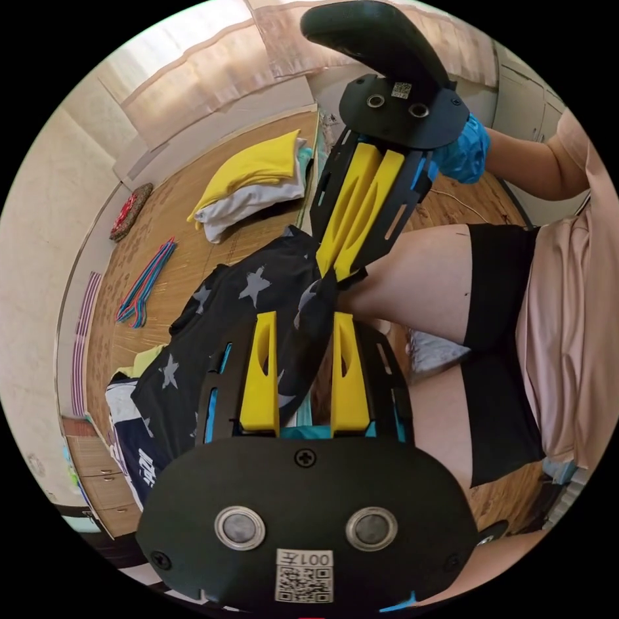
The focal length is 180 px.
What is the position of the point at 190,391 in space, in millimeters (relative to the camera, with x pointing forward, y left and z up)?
(287, 228, -153)

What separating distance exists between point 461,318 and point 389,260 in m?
0.140

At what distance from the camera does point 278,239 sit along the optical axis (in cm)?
35.0

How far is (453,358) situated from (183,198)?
1.218 m

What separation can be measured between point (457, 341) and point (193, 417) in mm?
483

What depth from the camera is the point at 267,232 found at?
417 mm

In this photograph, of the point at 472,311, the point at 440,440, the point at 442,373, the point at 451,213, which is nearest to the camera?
the point at 440,440

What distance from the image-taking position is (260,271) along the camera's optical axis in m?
0.326

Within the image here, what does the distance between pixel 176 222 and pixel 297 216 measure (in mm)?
633

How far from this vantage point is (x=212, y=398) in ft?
0.221

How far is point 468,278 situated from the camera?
194mm

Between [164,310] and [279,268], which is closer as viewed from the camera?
[279,268]

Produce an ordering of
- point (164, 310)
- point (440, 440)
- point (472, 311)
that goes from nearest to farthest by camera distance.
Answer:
point (440, 440) < point (472, 311) < point (164, 310)

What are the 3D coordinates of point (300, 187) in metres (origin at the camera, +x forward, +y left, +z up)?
(0.340, 0.019, 0.256)

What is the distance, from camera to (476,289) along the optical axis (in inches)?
7.32

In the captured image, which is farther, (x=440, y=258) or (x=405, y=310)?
(x=405, y=310)

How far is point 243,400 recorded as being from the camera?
67 mm

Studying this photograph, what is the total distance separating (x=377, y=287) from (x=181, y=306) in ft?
1.612

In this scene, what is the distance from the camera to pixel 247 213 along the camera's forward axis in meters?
0.393

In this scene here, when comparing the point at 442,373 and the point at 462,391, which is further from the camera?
the point at 442,373

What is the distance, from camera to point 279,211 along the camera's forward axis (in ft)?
1.415

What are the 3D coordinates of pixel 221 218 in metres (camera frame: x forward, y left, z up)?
(0.395, 0.216, 0.223)

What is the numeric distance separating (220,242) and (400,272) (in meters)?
0.464
